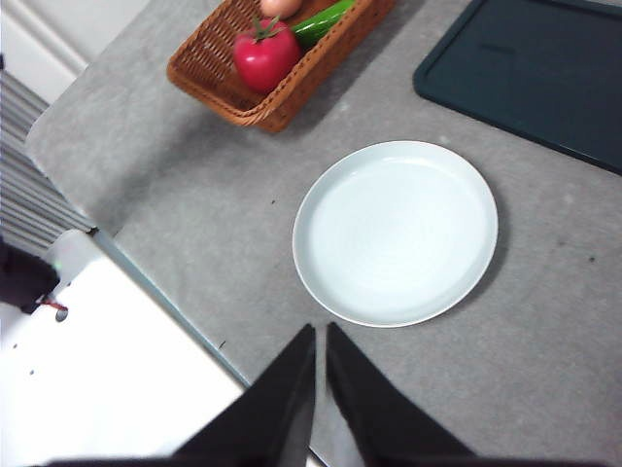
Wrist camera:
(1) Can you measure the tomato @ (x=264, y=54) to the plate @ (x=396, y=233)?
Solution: 0.235 m
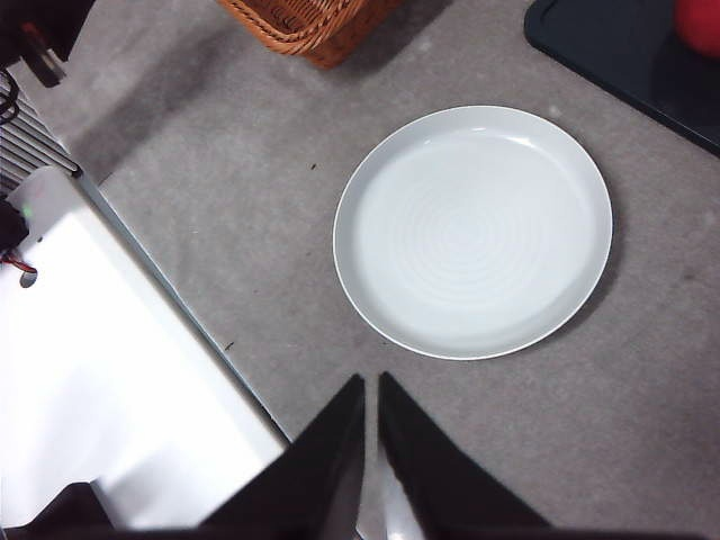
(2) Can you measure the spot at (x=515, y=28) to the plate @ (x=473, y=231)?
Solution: 0.174 m
